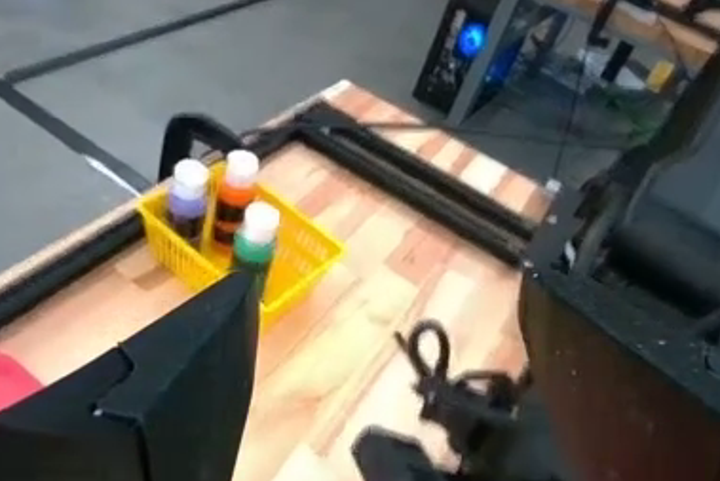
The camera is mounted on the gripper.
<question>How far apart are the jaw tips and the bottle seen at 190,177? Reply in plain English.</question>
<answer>Something like 414 mm.</answer>
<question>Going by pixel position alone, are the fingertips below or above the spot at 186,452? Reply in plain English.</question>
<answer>The fingertips appear above the spot at 186,452 in the picture.</answer>
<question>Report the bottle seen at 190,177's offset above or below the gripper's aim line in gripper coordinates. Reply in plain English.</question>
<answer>It's 104 mm down in the gripper's frame.</answer>
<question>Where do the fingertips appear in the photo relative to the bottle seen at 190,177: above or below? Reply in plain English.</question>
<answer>In the photo, the fingertips are below the bottle seen at 190,177.</answer>
